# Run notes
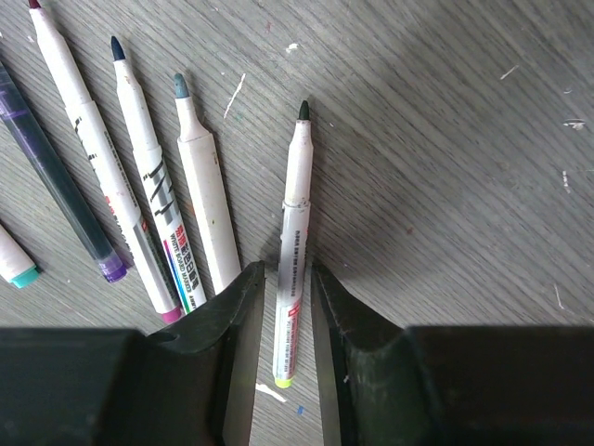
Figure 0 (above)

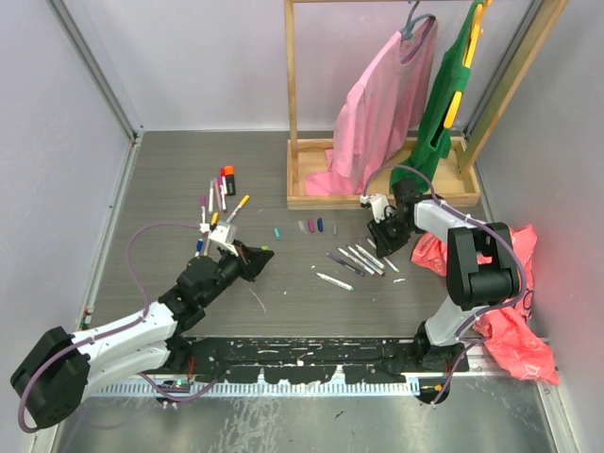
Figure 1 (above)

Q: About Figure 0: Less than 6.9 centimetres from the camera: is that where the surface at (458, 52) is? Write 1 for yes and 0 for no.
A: 0
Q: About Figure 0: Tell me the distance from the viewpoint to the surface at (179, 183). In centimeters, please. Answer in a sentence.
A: It's about 14.2 centimetres away.
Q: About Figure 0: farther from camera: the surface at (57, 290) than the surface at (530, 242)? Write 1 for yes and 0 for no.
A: 1
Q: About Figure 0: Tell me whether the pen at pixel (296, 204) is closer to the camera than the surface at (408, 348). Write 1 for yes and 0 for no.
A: 0
